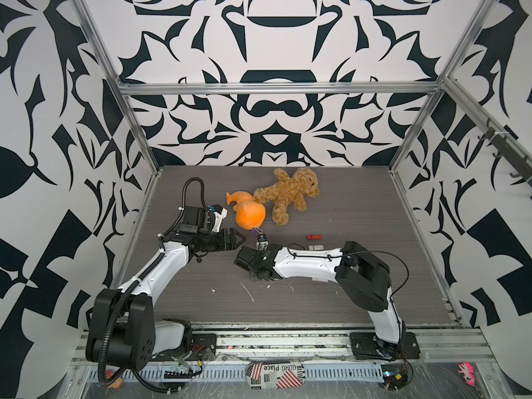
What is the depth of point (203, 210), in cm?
71.4
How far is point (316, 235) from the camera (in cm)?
99.3
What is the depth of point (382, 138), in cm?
115.1
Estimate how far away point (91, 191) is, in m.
0.829
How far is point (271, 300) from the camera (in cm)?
84.5
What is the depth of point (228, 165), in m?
1.259
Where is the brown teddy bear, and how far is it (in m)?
(294, 188), 1.061 m
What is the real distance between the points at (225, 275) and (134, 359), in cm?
49.8
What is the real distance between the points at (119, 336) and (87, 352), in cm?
5.0
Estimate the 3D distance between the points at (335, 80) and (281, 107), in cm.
22.4
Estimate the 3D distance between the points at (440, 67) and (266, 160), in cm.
75.5
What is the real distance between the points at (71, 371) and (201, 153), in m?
0.884
